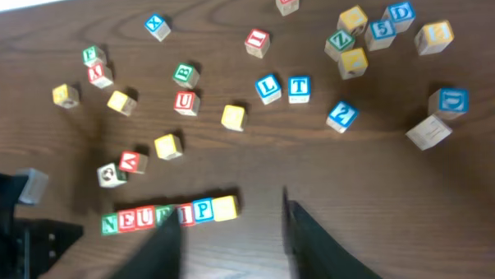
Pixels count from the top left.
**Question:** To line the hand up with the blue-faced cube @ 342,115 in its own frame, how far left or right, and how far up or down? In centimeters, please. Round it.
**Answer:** 15 cm right and 6 cm down

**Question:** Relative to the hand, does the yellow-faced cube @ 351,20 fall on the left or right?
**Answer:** right

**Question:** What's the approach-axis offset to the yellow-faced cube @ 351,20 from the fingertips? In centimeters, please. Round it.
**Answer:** 36 cm

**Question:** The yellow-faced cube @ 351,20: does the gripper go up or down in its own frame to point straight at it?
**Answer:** up

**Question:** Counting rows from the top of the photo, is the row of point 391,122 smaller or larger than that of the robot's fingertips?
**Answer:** smaller

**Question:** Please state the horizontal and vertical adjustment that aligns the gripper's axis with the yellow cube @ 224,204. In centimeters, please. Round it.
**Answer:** 1 cm left and 18 cm down

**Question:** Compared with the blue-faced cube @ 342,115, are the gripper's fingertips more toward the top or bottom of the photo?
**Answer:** bottom

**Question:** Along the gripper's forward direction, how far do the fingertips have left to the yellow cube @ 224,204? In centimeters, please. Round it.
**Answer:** 22 cm

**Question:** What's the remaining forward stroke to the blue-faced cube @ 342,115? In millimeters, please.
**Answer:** 269 mm

